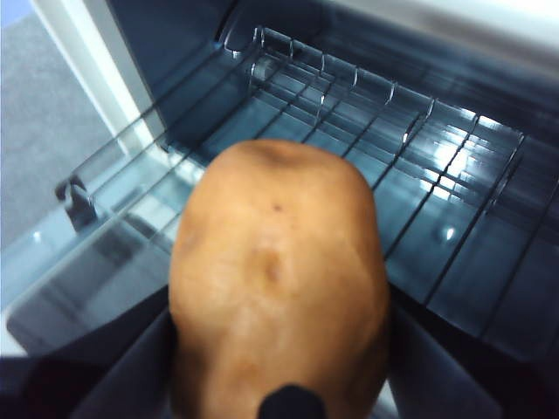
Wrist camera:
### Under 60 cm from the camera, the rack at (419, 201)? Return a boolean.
True

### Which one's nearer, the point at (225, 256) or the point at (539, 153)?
Looks like the point at (225, 256).

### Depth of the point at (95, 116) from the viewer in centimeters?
34.7 cm or so.

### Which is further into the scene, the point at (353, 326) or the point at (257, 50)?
The more distant is the point at (257, 50).

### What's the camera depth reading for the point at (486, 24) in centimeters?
Its depth is about 14.5 cm.

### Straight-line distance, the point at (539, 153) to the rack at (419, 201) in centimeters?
I'd say 8.9 cm.

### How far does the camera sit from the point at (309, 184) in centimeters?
About 9.2 cm from the camera.

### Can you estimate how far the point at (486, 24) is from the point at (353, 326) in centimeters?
roughly 12.5 cm

